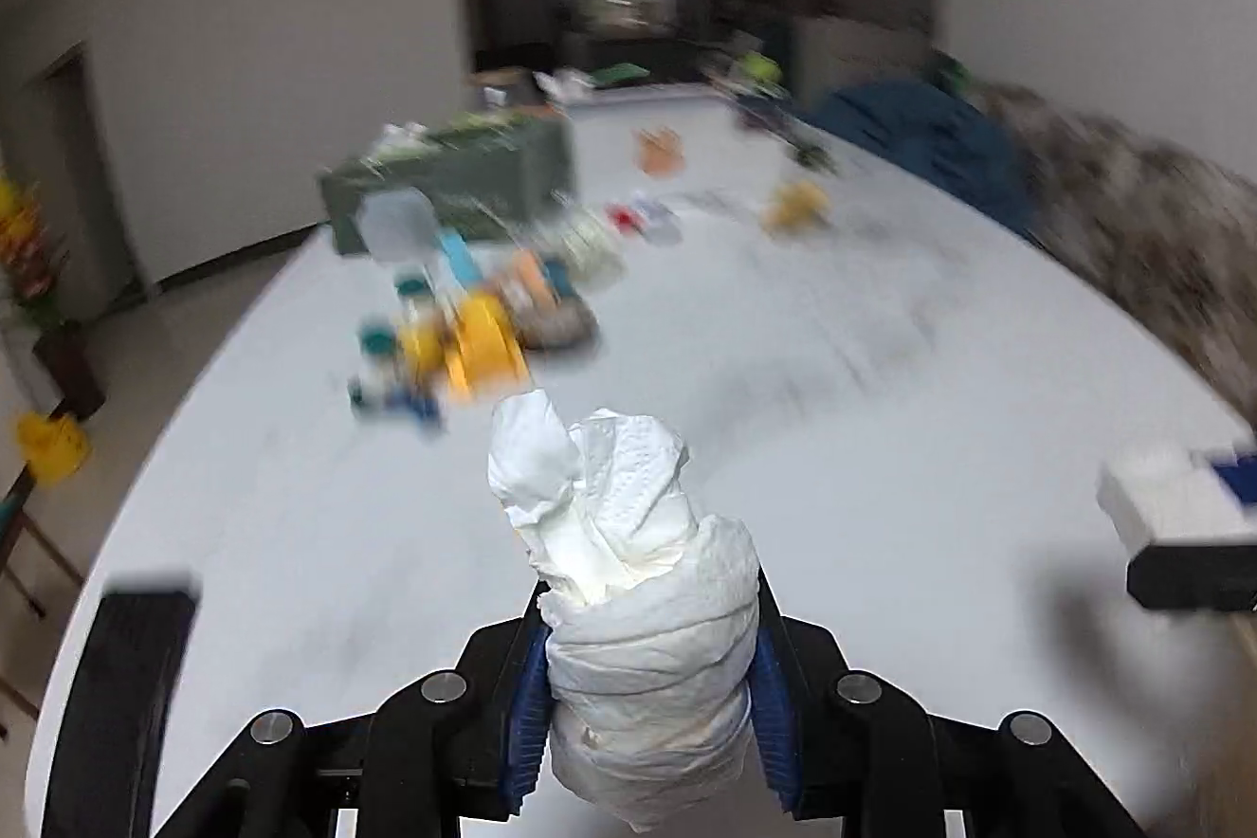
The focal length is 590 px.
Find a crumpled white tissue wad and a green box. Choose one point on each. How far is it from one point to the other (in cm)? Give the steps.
Crumpled white tissue wad: pixel (640, 584), depth ≈ 8.7 cm
Green box: pixel (450, 186), depth ≈ 47.6 cm
Difference across the image ≈ 31.5 cm
Depth difference = 47.6 - 8.7 = 38.9 cm
Straight-line distance = √(difference across the image² + depth difference²) = √(31.5² + 38.9²) = 50.1 cm
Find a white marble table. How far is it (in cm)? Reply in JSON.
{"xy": [841, 442], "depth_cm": 28.1}
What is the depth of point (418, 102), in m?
2.55
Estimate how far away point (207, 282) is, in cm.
271.7
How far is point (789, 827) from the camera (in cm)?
14.8
